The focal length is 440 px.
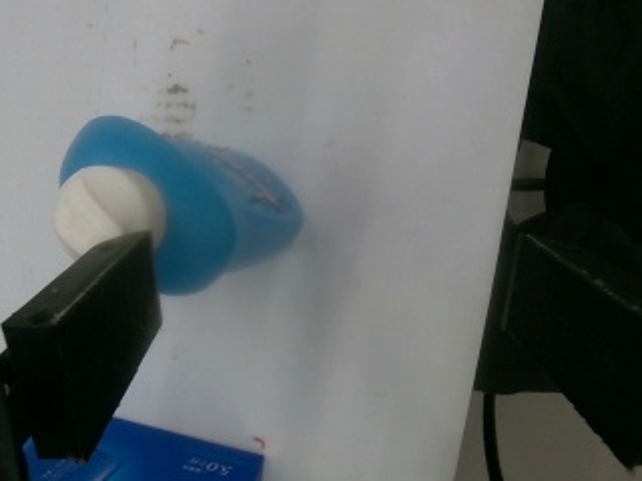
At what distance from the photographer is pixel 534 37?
0.932 ft

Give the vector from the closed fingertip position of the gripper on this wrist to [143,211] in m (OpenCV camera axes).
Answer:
(-0.055, -0.016, 0.014)

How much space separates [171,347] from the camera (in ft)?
1.09

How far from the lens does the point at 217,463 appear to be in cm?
31.5

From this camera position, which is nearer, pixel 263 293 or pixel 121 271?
pixel 121 271

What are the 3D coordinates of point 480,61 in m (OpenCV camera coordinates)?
(0.103, -0.116, 0.289)

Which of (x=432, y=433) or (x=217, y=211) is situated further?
(x=432, y=433)

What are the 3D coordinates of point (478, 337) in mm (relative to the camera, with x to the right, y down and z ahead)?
(107, 67, 307)

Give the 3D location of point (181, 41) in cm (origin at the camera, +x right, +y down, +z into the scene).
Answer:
(-10.1, -14.4, 30.7)

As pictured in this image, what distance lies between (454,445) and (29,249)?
36.2 centimetres

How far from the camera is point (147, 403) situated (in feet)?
1.12

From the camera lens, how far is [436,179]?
299 mm

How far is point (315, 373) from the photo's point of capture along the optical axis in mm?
322

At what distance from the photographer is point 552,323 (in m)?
0.09

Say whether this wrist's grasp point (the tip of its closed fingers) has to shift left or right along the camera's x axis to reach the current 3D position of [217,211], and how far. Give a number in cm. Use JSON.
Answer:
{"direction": "left", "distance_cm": 3.9}

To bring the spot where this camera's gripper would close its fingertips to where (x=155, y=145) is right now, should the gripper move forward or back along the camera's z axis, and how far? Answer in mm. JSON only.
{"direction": "forward", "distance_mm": 38}

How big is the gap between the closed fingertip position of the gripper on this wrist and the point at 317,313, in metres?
0.21

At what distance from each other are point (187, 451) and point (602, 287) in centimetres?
32.3

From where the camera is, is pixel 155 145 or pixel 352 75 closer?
pixel 155 145

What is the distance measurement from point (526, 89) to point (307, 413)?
27.0 cm

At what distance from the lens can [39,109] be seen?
32.4 centimetres

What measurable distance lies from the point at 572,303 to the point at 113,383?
0.09 metres

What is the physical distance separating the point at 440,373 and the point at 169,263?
0.765 ft

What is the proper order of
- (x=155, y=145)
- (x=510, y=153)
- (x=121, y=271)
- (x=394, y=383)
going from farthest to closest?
(x=394, y=383)
(x=510, y=153)
(x=155, y=145)
(x=121, y=271)

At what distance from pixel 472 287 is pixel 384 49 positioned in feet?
0.56

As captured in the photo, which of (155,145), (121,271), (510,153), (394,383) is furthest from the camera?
(394,383)

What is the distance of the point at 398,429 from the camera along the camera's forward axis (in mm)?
320
